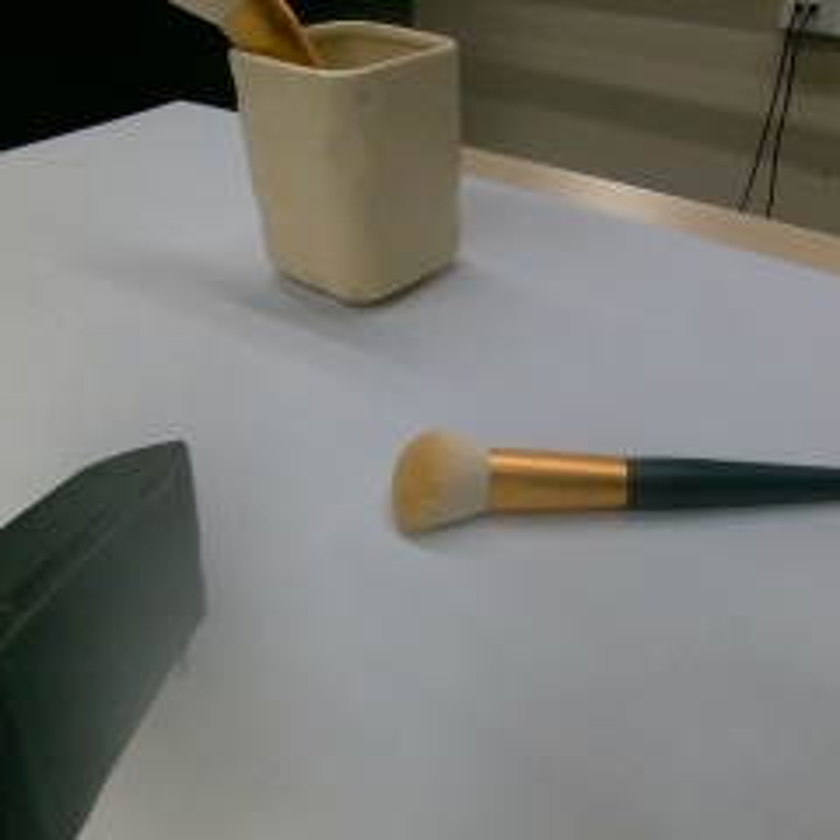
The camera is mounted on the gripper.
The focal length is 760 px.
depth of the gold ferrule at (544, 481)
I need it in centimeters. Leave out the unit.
25.0
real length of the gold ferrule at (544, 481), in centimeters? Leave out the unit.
4.4
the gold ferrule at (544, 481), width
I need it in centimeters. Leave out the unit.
1.9
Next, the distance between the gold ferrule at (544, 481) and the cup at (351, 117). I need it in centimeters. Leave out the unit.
17.0
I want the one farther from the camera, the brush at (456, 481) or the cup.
cup
